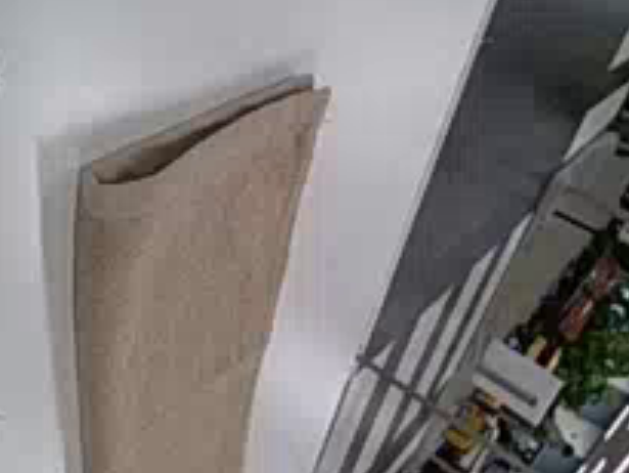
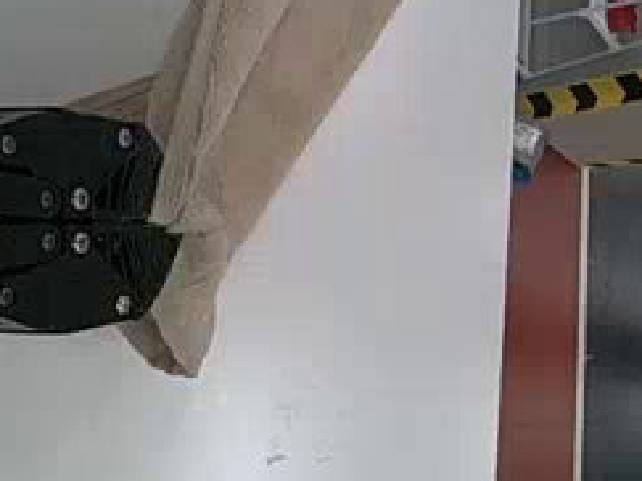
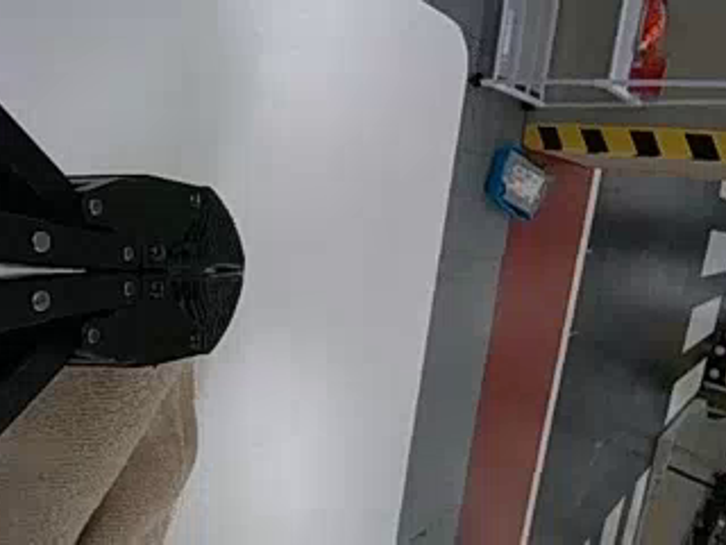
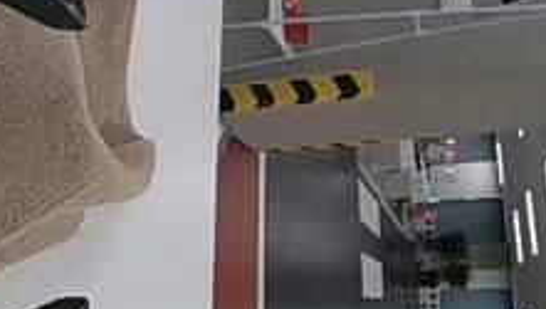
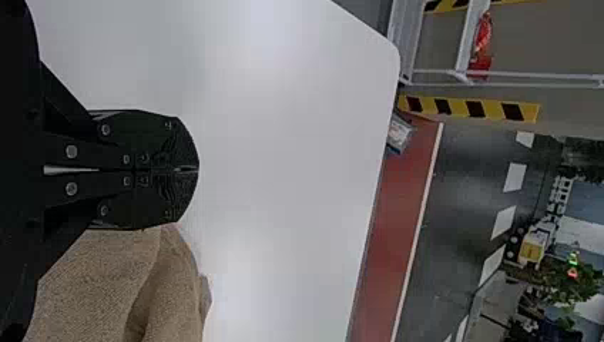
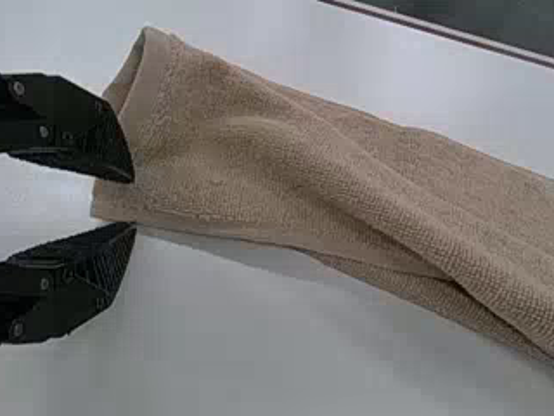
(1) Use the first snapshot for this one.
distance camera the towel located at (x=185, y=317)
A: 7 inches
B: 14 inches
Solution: B: 14 inches
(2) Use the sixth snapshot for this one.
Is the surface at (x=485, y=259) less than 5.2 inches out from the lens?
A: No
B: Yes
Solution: A: No
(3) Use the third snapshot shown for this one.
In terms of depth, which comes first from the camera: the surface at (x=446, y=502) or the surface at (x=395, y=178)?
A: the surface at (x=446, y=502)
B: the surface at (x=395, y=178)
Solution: B: the surface at (x=395, y=178)
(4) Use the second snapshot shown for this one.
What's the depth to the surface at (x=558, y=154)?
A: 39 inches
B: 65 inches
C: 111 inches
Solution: C: 111 inches
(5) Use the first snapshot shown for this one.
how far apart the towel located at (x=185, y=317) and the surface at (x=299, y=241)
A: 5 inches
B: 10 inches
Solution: A: 5 inches
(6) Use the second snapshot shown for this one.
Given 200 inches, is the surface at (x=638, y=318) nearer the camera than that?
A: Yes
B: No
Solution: A: Yes
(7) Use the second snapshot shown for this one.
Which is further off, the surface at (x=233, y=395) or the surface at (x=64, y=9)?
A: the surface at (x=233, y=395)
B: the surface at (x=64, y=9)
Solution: A: the surface at (x=233, y=395)
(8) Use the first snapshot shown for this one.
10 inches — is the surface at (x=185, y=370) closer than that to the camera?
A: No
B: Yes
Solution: A: No
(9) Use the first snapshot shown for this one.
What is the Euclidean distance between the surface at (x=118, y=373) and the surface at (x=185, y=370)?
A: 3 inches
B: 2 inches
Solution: A: 3 inches
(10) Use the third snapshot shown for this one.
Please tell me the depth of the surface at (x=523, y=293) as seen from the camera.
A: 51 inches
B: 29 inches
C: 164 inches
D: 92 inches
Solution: D: 92 inches
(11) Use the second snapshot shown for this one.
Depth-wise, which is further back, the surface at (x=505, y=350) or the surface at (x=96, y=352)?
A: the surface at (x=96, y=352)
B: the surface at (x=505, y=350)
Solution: B: the surface at (x=505, y=350)
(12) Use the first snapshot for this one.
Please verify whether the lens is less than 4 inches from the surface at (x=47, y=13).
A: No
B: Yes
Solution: A: No
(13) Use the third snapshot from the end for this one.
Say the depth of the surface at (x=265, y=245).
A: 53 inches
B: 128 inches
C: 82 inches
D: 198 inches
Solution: B: 128 inches
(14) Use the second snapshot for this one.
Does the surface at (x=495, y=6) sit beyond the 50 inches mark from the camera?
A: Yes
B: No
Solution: B: No
